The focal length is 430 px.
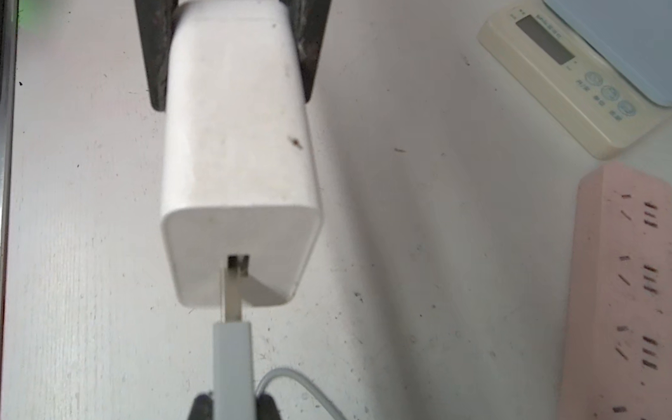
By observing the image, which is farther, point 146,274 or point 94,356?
point 146,274

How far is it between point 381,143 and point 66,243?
0.238m

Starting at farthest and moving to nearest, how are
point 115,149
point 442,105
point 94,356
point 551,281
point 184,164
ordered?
point 442,105
point 551,281
point 115,149
point 94,356
point 184,164

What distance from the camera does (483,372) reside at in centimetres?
29.9

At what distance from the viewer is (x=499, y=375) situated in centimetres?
30.0

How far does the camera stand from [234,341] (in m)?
0.087

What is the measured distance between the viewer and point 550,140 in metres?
0.376

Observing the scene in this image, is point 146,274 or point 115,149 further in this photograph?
point 115,149

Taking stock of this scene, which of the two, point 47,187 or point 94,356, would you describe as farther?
point 47,187

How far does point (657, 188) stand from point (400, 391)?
0.214 m

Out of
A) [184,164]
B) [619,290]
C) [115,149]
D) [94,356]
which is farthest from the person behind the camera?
[619,290]

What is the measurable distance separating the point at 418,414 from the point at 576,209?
181 millimetres

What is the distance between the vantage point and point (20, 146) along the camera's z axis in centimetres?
26.9

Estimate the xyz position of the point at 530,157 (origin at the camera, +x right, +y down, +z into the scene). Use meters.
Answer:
(0.139, -0.039, 0.366)

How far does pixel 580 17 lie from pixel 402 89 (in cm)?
14.7

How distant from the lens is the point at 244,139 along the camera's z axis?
0.264 ft

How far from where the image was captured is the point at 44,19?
0.308m

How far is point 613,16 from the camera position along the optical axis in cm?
39.2

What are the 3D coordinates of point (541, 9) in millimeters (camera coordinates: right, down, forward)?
(164, -158, 397)

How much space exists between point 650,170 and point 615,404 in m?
0.182

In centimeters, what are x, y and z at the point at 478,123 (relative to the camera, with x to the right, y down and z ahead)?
(10.5, -6.5, 36.7)

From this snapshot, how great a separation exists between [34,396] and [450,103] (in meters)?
0.351

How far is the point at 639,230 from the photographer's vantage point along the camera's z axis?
1.075 feet
